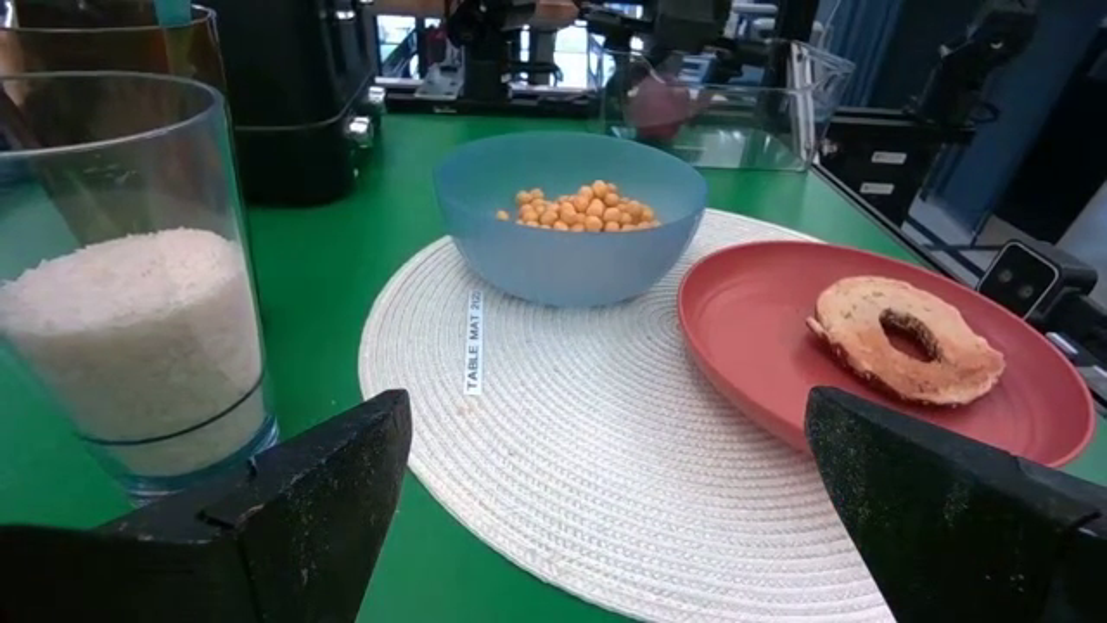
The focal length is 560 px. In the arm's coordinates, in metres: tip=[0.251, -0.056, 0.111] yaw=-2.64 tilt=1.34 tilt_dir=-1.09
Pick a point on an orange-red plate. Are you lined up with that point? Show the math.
Orange-red plate: at (755, 284)
Going straight down, the gripper lands: below the image
Error right in the image ≈ 0.126 m
Error up in the image ≈ 0.236 m
Image right, in the arm's axes = (cos(yaw), sin(yaw)) = (cos(-2.64), sin(-2.64)) = (-0.877, -0.481)
Image up, in the arm's axes = (-sin(yaw), cos(yaw)) = (0.481, -0.877)
Move = error right * image right + error up * image up = 0.126 * (-0.877, -0.481) + 0.236 * (0.481, -0.877) = (0.003, -0.268) m
Goal = tip + move = (0.251, -0.056) + (0.003, -0.268) = (0.254, -0.324) m
Distance to move = sqrt(0.003^2 + (-0.268)^2) = 0.268 m
Lined up (within 0.02 m)? 0.268 >= 0.02, so no
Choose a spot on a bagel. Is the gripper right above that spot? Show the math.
Bagel: at (867, 305)
Going straight down, the gripper lands: below the image
Error right in the image ≈ 0.177 m
Error up in the image ≈ 0.195 m
Image right, in the arm's axes = (cos(yaw), sin(yaw)) = (cos(-2.64), sin(-2.64)) = (-0.877, -0.481)
Image up, in the arm's axes = (-sin(yaw), cos(yaw)) = (0.481, -0.877)
Move = error right * image right + error up * image up = 0.177 * (-0.877, -0.481) + 0.195 * (0.481, -0.877) = (-0.061, -0.256) m
Goal = tip + move = (0.251, -0.056) + (-0.061, -0.256) = (0.190, -0.312) m
Distance to move = sqrt((-0.061)^2 + (-0.256)^2) = 0.263 m
Lined up (within 0.02 m)? 0.263 >= 0.02, so no
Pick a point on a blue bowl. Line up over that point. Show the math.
Blue bowl: at (566, 269)
Going straight down, the gripper lands: below the image
Error right in the image ≈ 0.000 m
Error up in the image ≈ 0.192 m
Image right, in the arm's axes = (cos(yaw), sin(yaw)) = (cos(-2.64), sin(-2.64)) = (-0.877, -0.481)
Image up, in the arm's axes = (-sin(yaw), cos(yaw)) = (0.481, -0.877)
Move = error right * image right + error up * image up = 0.000 * (-0.877, -0.481) + 0.192 * (0.481, -0.877) = (0.092, -0.168) m
Goal = tip + move = (0.251, -0.056) + (0.092, -0.168) = (0.343, -0.224) m
Distance to move = sqrt(0.092^2 + (-0.168)^2) = 0.192 m
Lined up before the move (within 0.02 m)? 0.192 >= 0.02, so no
